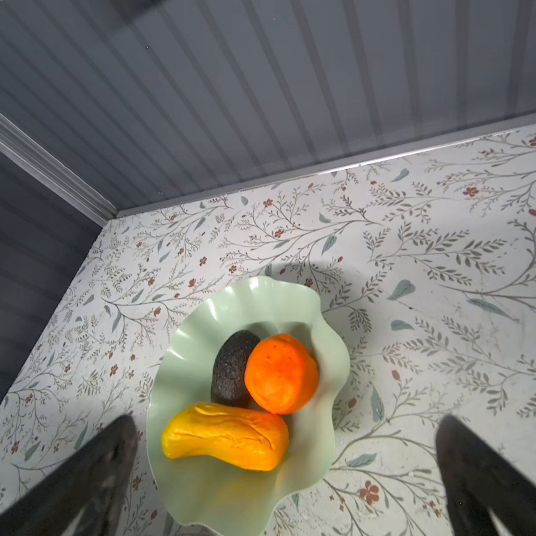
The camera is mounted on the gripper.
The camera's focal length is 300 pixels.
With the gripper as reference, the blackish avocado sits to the left.
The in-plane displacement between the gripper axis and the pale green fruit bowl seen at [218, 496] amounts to 60 mm left and 209 mm down.
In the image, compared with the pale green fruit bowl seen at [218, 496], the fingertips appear higher.
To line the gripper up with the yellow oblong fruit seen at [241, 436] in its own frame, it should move 39 mm left and 171 mm down.
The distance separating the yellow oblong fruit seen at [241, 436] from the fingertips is 211 mm.
